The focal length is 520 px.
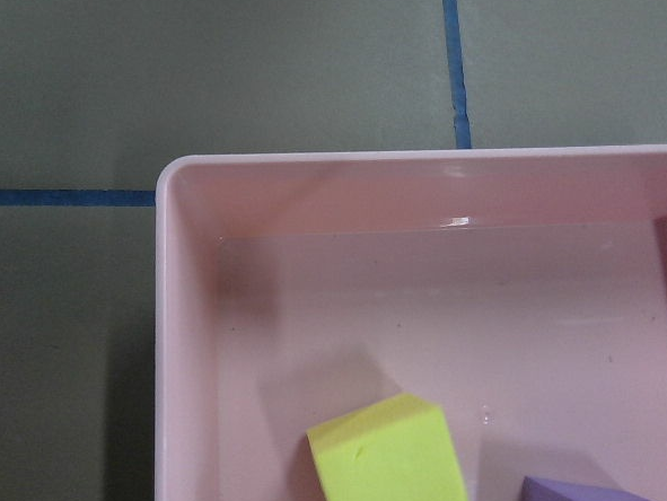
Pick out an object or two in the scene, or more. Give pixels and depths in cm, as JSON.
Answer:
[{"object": "yellow-green block", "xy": [389, 463], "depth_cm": 23.9}]

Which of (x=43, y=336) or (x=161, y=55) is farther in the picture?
(x=161, y=55)

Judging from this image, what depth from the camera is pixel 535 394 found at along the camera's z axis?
0.312 meters

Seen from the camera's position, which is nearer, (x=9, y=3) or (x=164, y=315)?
(x=164, y=315)

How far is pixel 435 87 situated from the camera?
1.151 ft

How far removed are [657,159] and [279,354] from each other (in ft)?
0.710

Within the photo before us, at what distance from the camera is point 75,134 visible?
0.321 metres

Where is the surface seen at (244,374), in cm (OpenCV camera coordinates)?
(-5.1, 7.0, 29.9)

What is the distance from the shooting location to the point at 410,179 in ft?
0.818

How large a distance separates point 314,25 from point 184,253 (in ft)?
0.653

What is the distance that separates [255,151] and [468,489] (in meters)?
0.235

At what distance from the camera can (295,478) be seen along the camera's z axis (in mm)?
290

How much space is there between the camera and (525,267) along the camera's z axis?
1.075ft

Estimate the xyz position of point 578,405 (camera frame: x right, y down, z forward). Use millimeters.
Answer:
(144, 92, 313)

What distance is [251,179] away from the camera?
237 millimetres

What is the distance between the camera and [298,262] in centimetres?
31.5

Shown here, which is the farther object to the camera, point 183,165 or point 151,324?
point 151,324

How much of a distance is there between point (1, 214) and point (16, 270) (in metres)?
0.035
